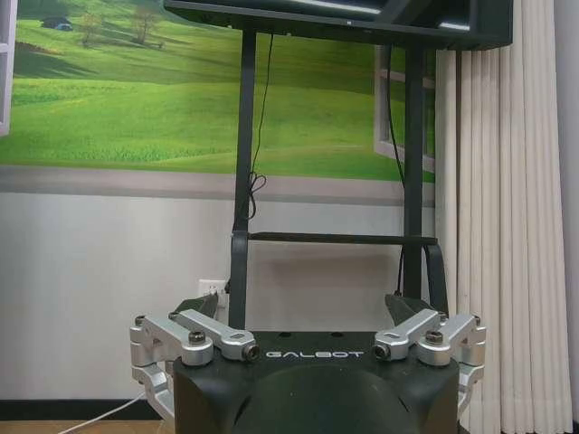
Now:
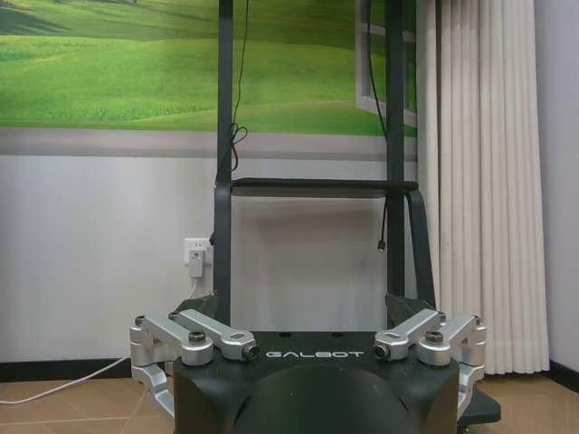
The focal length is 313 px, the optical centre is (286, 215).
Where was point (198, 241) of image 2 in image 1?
[213, 283]
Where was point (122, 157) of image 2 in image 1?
[141, 198]
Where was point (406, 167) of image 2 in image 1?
[424, 213]
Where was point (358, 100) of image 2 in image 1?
[376, 145]
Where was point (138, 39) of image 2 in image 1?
[162, 82]
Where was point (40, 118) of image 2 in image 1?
[63, 158]
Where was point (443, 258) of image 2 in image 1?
[460, 309]
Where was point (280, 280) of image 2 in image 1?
[294, 325]
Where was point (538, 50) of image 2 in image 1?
[559, 100]
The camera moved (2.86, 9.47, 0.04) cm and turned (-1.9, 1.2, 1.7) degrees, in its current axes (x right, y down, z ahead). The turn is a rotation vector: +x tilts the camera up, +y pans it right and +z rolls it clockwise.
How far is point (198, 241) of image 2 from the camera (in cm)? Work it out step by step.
In image 1: (213, 283)
Lens distortion: small
With the camera's turn undone = (213, 283) rotated by (1.9, -1.2, -1.7) degrees = (208, 275)
Parallax in y = 275 - 241 = 34 px
Pixels from centre = 275 - 215 = 60 px
Depth = (focal length * move down - pixels from centre * move ahead) / parallax = (313 * 9.47 - 60 * 0.04) / 34 = (2964.11 - 2.4) / 34 = 2961.71 / 34 = 87.1 cm
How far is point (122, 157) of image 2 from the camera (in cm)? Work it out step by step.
In image 1: (141, 198)
Lens distortion: small
With the camera's turn undone = (141, 198) rotated by (1.9, -1.2, -1.7) degrees = (132, 192)
Parallax in y = 192 - 157 = 35 px
Pixels from centre = 192 - 215 = -23 px
Depth = (focal length * move down - pixels from centre * move ahead) / parallax = (313 * 9.47 - (-23) * 0.04) / 35 = (2964.11 - (-0.92)) / 35 = 2965.03 / 35 = 84.7 cm
